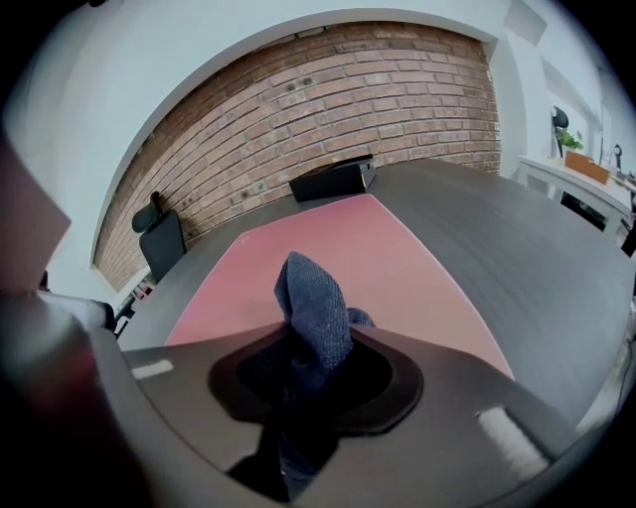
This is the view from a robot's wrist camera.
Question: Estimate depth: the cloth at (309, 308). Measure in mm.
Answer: 86 millimetres

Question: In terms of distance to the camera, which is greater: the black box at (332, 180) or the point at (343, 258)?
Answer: the black box at (332, 180)

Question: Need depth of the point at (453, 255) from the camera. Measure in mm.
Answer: 141 millimetres

